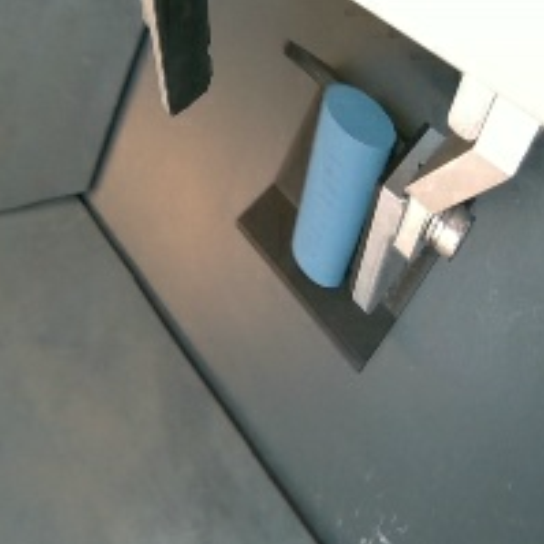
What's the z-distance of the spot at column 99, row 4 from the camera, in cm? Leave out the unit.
36.0
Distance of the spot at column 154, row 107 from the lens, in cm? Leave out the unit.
38.7
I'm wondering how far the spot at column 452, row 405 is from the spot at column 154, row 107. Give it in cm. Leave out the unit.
30.8
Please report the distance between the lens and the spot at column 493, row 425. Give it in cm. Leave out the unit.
28.5
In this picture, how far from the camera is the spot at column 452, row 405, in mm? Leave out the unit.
295
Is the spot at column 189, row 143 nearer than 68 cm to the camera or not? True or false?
true
